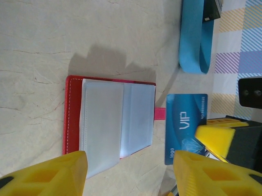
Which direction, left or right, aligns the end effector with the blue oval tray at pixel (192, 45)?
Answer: right
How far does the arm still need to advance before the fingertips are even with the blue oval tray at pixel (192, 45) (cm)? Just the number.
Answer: 24.7
